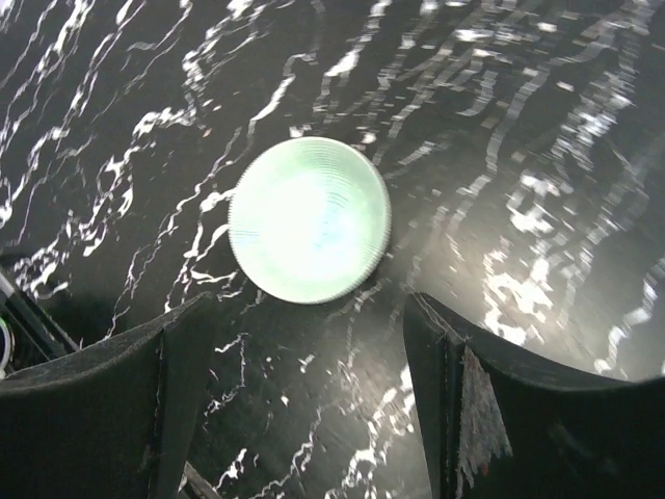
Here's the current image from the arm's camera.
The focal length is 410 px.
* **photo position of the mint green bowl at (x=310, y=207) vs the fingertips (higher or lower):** higher
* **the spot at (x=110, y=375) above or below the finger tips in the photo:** below
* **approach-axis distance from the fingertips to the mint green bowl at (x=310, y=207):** 5.5 in
